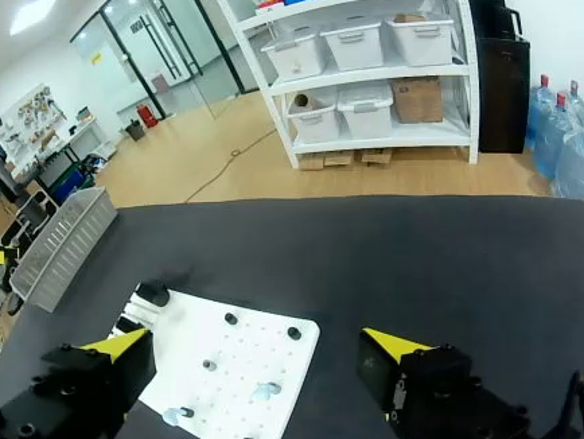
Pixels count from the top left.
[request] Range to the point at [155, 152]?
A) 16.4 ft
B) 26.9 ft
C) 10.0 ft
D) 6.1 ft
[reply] C)
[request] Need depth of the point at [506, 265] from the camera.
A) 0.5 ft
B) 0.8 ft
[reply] B)
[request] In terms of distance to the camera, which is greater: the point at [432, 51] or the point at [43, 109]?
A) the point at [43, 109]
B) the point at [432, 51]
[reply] A)
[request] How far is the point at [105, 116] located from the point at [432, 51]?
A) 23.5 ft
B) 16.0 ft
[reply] B)
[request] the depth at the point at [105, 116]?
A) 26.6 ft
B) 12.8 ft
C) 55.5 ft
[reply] B)
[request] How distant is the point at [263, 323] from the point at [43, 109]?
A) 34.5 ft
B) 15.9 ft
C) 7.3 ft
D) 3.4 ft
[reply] B)
